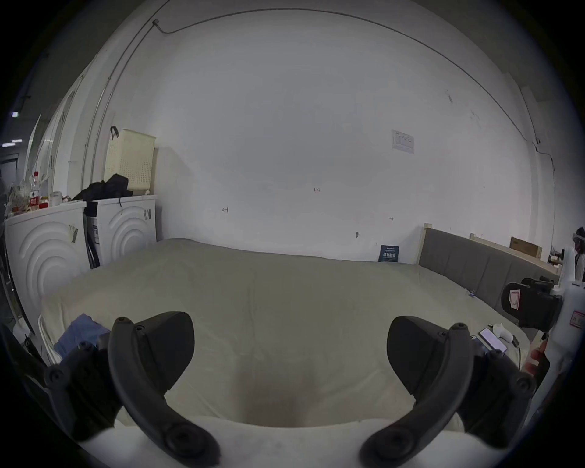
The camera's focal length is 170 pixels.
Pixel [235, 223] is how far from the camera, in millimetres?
1202 millimetres.
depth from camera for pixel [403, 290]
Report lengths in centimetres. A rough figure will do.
72 centimetres.
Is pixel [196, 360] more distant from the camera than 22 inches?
No.
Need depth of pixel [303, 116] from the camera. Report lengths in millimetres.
1046 millimetres.
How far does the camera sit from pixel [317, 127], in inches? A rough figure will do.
42 inches.
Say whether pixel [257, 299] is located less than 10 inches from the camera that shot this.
No.
